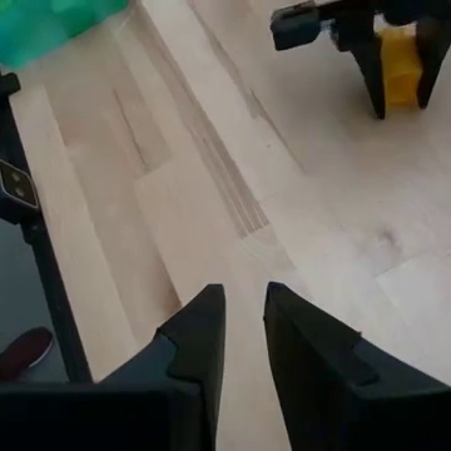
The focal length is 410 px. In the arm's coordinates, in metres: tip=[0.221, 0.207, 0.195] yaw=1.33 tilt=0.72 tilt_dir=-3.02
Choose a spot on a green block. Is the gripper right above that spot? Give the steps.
Green block: pixel (16, 29)
Spot straight below the gripper: (309, 334)
Offset right in the picture ≈ -0.275 m
Offset up in the picture ≈ 0.315 m
Picture right, in the arm's axes = (cos(yaw), sin(yaw)) = (cos(1.33), sin(1.33)) = (0.238, 0.971)
Picture up, in the arm's axes = (-sin(yaw), cos(yaw)) = (-0.971, 0.238)
Move = offset right * picture right + offset up * picture up = -0.275 * (0.238, 0.971) + 0.315 * (-0.971, 0.238) = (-0.371, -0.192) m
Target = tip + move = (0.221, 0.207) + (-0.371, -0.192) = (-0.150, 0.015) m
Length of the move = sqrt((-0.371)^2 + (-0.192)^2) = 0.418 m
Lined up (within 0.02 m)? 0.418 >= 0.02, so no
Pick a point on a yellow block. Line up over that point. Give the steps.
Yellow block: pixel (401, 62)
Spot straight below the gripper: (309, 334)
Offset right in the picture ≈ 0.086 m
Offset up in the picture ≈ 0.198 m
Picture right, in the arm's axes = (cos(yaw), sin(yaw)) = (cos(1.33), sin(1.33)) = (0.238, 0.971)
Picture up, in the arm's axes = (-sin(yaw), cos(yaw)) = (-0.971, 0.238)
Move = offset right * picture right + offset up * picture up = 0.086 * (0.238, 0.971) + 0.198 * (-0.971, 0.238) = (-0.172, 0.131) m
Target = tip + move = (0.221, 0.207) + (-0.172, 0.131) = (0.049, 0.338) m
Length of the move = sqrt((-0.172)^2 + 0.131^2) = 0.216 m
Lined up before the move (within 0.02 m)? 0.216 >= 0.02, so no
